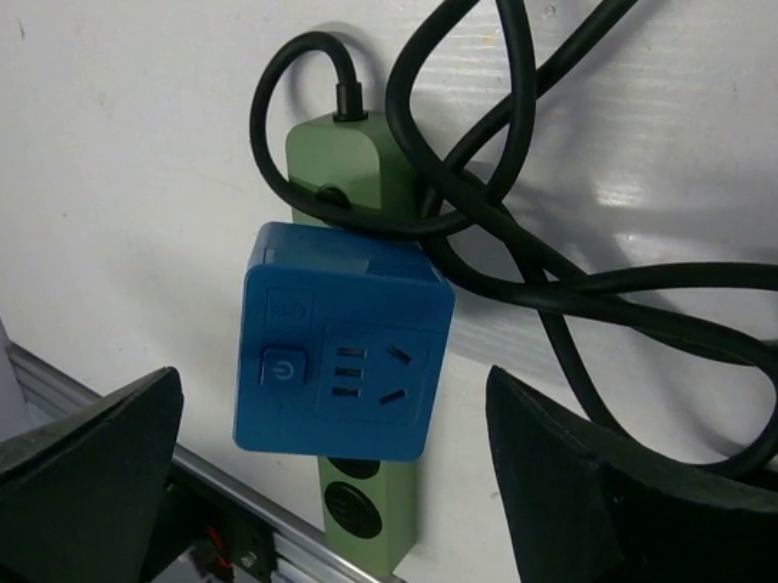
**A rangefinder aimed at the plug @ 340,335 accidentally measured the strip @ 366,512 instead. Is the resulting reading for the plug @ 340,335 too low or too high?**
Too high.

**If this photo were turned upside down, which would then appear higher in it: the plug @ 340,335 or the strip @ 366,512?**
The strip.

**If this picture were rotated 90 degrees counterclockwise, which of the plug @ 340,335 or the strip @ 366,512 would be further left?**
The plug.

